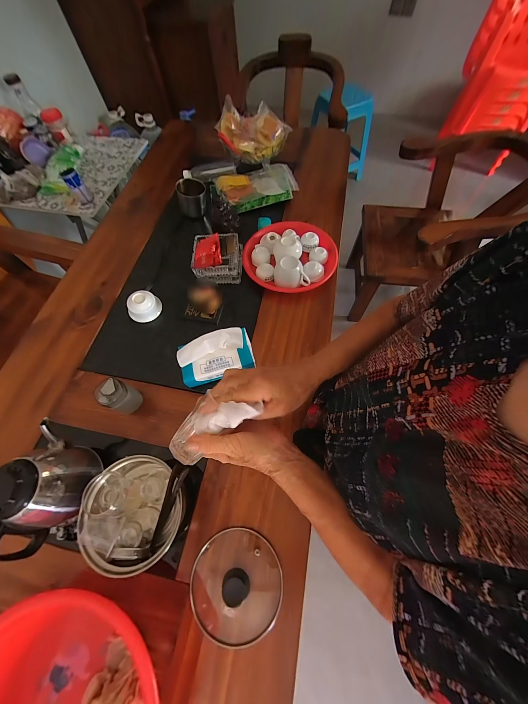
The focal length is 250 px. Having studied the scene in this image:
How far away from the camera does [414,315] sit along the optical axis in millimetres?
306

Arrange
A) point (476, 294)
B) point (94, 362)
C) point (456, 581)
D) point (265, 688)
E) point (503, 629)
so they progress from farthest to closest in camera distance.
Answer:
point (94, 362)
point (265, 688)
point (476, 294)
point (456, 581)
point (503, 629)

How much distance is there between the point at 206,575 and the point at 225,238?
773 millimetres

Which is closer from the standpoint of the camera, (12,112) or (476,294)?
(476,294)

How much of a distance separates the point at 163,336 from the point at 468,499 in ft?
2.04

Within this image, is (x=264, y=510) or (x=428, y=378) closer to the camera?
(x=428, y=378)

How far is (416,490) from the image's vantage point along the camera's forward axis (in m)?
0.21

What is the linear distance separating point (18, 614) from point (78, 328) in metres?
0.54

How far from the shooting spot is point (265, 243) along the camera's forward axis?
71.0cm

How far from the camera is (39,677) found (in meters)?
0.39

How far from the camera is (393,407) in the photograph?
0.25m

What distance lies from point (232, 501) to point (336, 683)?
0.92 meters

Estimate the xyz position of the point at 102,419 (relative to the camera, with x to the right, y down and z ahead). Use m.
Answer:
(-0.353, 0.146, 0.551)

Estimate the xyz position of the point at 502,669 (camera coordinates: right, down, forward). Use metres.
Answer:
(0.139, 0.185, 0.147)

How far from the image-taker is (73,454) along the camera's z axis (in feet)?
1.54

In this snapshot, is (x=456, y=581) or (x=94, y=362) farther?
(x=94, y=362)

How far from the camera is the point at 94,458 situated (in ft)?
1.67

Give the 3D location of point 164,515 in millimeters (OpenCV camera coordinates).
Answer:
(-163, 270, 416)

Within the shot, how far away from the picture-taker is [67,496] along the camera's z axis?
0.43 metres

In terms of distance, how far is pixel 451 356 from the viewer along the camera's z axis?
0.672 feet

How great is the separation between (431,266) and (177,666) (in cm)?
136.3

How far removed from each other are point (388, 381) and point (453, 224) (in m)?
0.86

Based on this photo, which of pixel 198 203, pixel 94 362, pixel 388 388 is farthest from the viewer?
pixel 198 203
